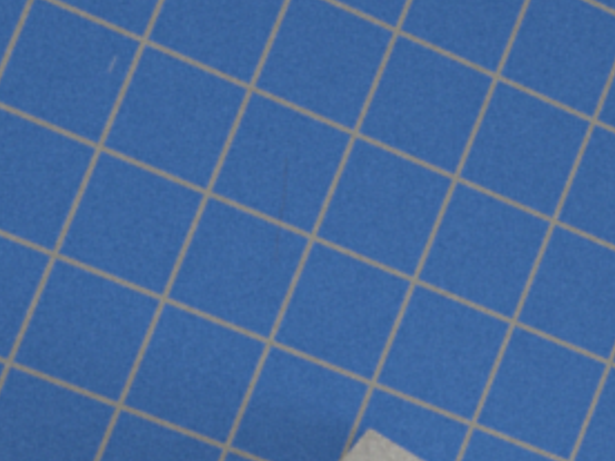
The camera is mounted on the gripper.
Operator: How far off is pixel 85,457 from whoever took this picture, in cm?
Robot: About 21.3cm
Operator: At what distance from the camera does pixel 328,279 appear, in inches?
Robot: About 8.7in
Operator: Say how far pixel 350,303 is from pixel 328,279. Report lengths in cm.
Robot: About 0.6cm
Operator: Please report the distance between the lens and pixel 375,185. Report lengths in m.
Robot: About 0.222m
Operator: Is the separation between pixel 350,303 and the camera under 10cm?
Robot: No
